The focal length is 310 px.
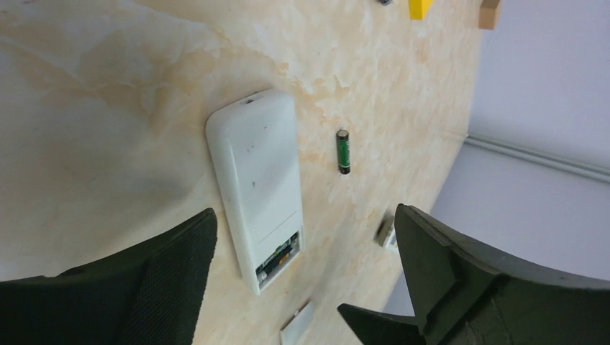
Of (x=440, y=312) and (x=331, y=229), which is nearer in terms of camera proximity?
(x=440, y=312)

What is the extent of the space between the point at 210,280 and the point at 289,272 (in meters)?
0.097

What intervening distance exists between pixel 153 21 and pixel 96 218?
8.0 cm

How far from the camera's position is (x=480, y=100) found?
2.504 feet

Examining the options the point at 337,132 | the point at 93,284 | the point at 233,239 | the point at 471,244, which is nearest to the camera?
the point at 93,284

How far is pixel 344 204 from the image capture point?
0.327m

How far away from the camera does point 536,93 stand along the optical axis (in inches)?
26.14

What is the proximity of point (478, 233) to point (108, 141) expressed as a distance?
2.844 ft

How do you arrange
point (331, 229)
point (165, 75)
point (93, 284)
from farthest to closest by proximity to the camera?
point (331, 229), point (165, 75), point (93, 284)

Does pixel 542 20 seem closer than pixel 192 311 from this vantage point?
No

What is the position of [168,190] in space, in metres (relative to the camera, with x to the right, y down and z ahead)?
(-0.067, 0.008, 0.147)

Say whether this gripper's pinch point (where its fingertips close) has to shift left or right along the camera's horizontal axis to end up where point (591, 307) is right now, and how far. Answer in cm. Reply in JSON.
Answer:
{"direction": "right", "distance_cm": 4.3}

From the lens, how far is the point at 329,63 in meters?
0.217

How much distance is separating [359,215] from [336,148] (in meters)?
0.132

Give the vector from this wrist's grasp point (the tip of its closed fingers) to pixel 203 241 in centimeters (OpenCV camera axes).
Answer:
(-4.3, 0.9, -2.3)

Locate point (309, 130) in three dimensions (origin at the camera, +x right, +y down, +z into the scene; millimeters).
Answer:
(0, -30, 225)

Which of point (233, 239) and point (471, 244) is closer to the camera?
point (471, 244)

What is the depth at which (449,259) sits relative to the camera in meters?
0.094

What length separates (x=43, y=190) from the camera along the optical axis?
106 millimetres

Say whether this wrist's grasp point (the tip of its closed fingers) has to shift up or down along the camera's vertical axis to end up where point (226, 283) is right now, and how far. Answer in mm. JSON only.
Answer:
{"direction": "down", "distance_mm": 55}

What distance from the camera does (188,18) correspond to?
12.6 cm

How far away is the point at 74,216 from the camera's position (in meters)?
0.117

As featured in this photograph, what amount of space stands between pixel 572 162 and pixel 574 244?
20.7 cm

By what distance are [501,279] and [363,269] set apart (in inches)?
16.51

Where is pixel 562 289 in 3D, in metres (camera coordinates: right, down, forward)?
(0.045, 0.021, 0.054)

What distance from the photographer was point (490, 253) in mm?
90

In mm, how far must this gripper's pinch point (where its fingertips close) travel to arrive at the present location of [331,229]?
177
